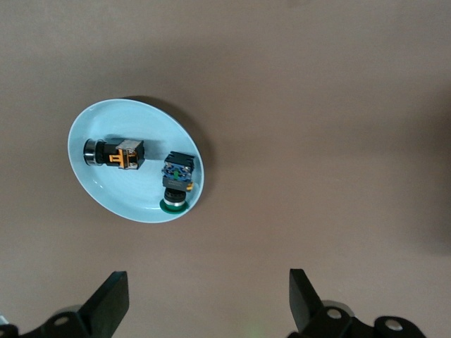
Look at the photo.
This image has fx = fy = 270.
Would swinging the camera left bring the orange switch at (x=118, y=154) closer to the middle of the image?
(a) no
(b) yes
b
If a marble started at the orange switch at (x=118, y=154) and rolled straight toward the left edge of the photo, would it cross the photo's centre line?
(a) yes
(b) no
b
